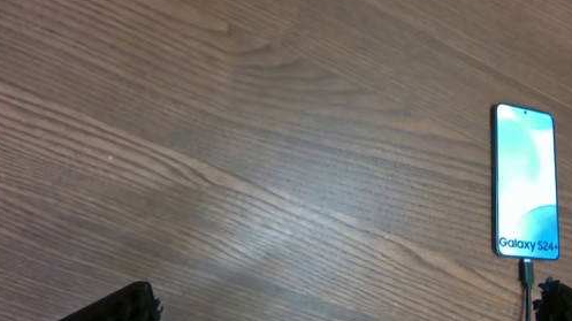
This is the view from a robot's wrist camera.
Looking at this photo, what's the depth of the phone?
About 0.384 m
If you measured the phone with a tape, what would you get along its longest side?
About 0.155 m
